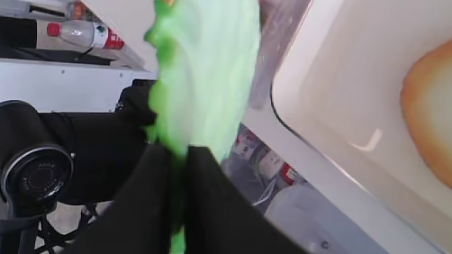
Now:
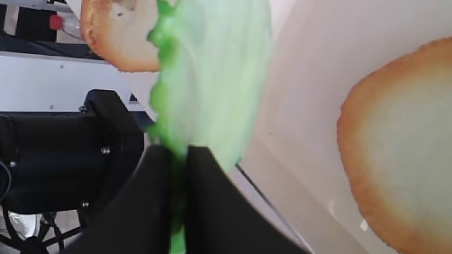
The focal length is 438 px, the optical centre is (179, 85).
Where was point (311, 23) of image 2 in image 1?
[362, 15]
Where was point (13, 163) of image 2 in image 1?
[72, 154]
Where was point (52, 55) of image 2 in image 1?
[51, 62]
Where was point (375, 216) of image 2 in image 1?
[439, 166]
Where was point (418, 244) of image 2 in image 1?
out of view
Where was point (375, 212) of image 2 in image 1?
[438, 163]
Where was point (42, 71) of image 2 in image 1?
[44, 78]
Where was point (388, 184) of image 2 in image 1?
[449, 139]
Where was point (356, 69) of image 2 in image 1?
[408, 51]
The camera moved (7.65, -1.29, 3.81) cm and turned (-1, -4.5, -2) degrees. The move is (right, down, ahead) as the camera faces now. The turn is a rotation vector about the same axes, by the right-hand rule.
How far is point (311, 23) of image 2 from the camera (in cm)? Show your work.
Match in image 1: (362, 15)
Lens distortion: small
With the camera's turn undone = (362, 15) rotated by (1, 4.5, 2) degrees = (407, 12)
Disparity in x = 407 - 311 = 96 px
Pixels from centre = 407 - 179 = 228 px
Depth = (focal length × move right - pixels from centre × move ahead) / disparity = (438 × 7.65 - 228 × 3.81) / 96 = (3350.7 - 868.68) / 96 = 2482.02 / 96 = 25.9 cm
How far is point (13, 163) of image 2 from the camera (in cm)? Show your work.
Match in image 1: (72, 154)
Lens distortion: small
With the camera's turn undone = (72, 154) rotated by (1, 4.5, 2) degrees = (106, 142)
Disparity in x = 106 - 13 = 93 px
Pixels from centre = 106 - 179 = -73 px
Depth = (focal length × move right - pixels from centre × move ahead) / disparity = (438 × 7.65 - (-73) × 3.81) / 93 = (3350.7 - (-278.13)) / 93 = 3628.83 / 93 = 39.0 cm
